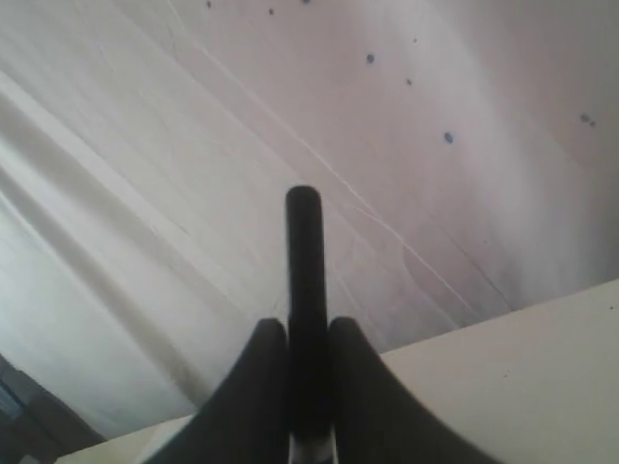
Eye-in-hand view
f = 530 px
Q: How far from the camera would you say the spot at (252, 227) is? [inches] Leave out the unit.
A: 29.5
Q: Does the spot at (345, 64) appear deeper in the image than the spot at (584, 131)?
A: Yes
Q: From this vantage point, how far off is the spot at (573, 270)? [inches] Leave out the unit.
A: 20.6
